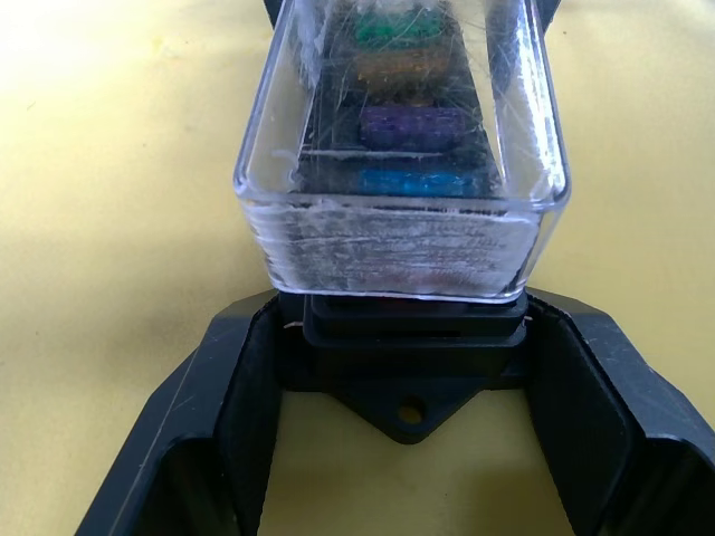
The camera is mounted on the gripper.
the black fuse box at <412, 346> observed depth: 0.08 m.
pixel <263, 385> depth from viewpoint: 0.08 m.
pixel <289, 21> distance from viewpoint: 0.08 m.
